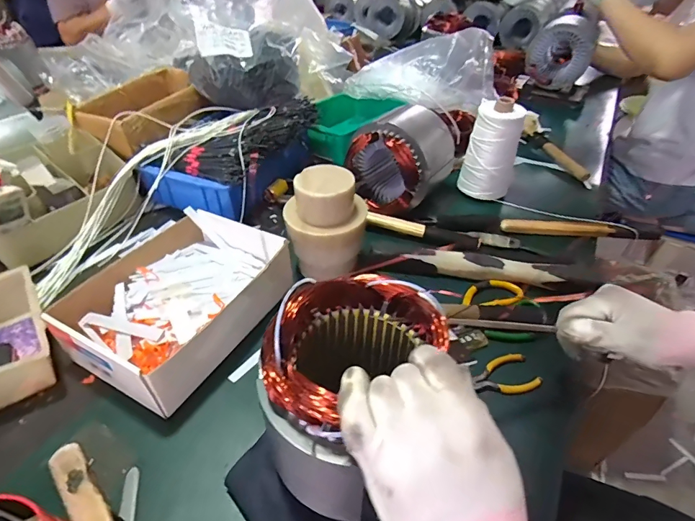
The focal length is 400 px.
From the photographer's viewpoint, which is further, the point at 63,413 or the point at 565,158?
the point at 565,158

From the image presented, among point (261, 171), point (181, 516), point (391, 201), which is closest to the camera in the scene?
point (181, 516)

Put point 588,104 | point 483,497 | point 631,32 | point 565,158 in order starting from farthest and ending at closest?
1. point 588,104
2. point 631,32
3. point 565,158
4. point 483,497

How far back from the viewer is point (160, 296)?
49.8cm

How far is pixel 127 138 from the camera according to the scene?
71.2cm

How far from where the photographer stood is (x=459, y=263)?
23.27 inches

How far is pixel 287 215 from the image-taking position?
1.773 ft

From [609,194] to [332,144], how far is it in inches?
38.35

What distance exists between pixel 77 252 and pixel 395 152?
51.6 cm

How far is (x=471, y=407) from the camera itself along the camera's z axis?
233 millimetres

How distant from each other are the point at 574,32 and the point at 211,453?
4.229 feet

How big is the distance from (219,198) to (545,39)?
102.3cm

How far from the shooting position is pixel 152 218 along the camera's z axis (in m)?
0.715

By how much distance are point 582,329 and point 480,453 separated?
0.235m

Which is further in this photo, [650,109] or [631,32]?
[650,109]

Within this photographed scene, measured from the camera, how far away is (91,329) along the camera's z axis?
1.558 feet

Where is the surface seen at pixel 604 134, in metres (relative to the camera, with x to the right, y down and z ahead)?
(0.653, -0.321, 1.026)

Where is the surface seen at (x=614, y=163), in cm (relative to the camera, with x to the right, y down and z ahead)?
(84.0, -30.5, 127.2)

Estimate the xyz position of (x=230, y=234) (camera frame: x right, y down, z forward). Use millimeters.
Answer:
(-174, -39, 597)

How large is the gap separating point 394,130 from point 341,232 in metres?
0.217

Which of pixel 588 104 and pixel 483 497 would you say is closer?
pixel 483 497

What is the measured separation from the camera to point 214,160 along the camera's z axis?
0.663 meters

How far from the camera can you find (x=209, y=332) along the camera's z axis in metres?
0.477
